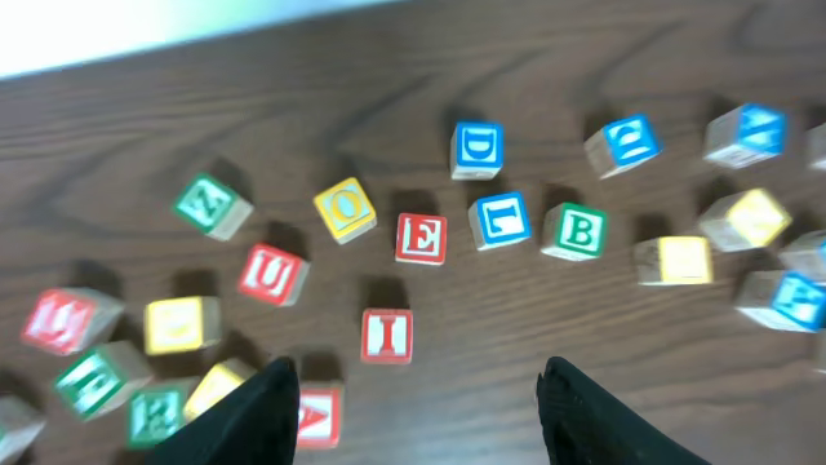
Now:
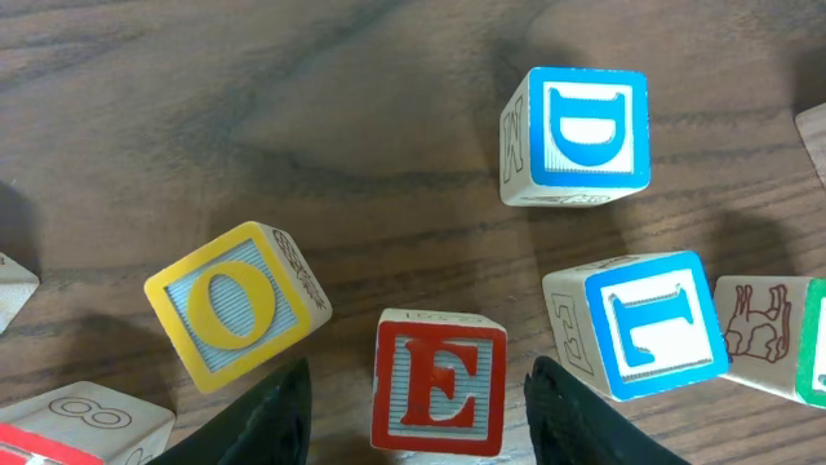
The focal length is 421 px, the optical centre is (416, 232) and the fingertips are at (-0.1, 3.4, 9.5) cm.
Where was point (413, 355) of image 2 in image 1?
[411, 225]
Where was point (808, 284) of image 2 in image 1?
[563, 205]
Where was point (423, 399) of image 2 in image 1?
[415, 240]
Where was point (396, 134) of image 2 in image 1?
[406, 148]
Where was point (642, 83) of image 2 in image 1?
[501, 128]
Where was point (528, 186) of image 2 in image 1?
[456, 167]
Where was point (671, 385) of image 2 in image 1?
[509, 241]
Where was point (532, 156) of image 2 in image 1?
[457, 156]
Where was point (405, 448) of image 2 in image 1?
[408, 258]
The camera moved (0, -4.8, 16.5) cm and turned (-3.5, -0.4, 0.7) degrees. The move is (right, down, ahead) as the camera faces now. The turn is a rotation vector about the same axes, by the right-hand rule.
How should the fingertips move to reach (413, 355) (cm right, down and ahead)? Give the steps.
In image 1: (411, 225)
Lens distortion: small
Without the rotation = (411, 225) rotated by (3.5, 0.4, -0.7) degrees = (414, 199)
Shift in y = 199 - 355 = -156 px
Pixels from centre = 199 - 232 = -33 px
Depth = (focal length * move down - pixels from centre * move ahead) / shift = (421 * (-4.8) - (-33) * 16.5) / (-156) = (-2020.8 - (-544.5)) / (-156) = -1476.3 / (-156) = 9.5 cm
Right of the camera = (x - centre x) * depth / focal length = (413 - 416) * 9.5 / 421 = -0.1 cm
Down from the camera = (y - centre y) * depth / focal length = (355 - 232) * 9.5 / 421 = 2.8 cm
From the fingertips = (right, down, depth) - fingertips = (-0.1, 2.8, 9.5) - (-0.1, 3.4, 9.5) = (0.0, -0.6, 0.0) cm
Between the fingers? yes
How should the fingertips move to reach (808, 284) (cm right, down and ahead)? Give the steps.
In image 1: (563, 205)
Lens distortion: small
Without the rotation = (563, 205) rotated by (3.5, 0.4, -0.7) degrees = (567, 177)
Shift in x = 567 - 808 = -241 px
Pixels from centre = 567 - 416 = 151 px
Depth = (focal length * move right - pixels from centre * move ahead) / shift = (421 * 0 - 151 * 16.5) / (-241) = (0 - 2491.5) / (-241) = -2491.5 / (-241) = 10.3 cm
Right of the camera = (x - centre x) * depth / focal length = (808 - 416) * 10.3 / 421 = 9.6 cm
Down from the camera = (y - centre y) * depth / focal length = (284 - 232) * 10.3 / 421 = 1.3 cm
From the fingertips = (right, down, depth) - fingertips = (9.6, 1.3, 10.3) - (-0.1, 3.4, 9.5) = (9.7, -2.1, 0.8) cm
Between the fingers? no
